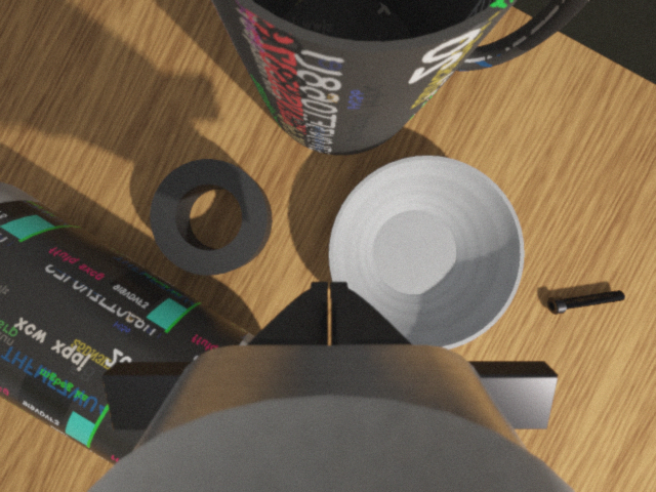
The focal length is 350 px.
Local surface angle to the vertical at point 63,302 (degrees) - 55 deg
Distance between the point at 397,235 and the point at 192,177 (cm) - 10.8 centimetres
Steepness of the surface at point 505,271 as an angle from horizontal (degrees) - 51 deg
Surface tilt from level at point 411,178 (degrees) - 45 deg
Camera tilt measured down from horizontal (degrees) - 88 deg
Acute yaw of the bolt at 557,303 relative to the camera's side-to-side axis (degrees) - 9 deg
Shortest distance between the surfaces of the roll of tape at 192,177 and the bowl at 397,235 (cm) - 3.2 centimetres
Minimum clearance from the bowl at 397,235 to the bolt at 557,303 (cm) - 3.6 centimetres
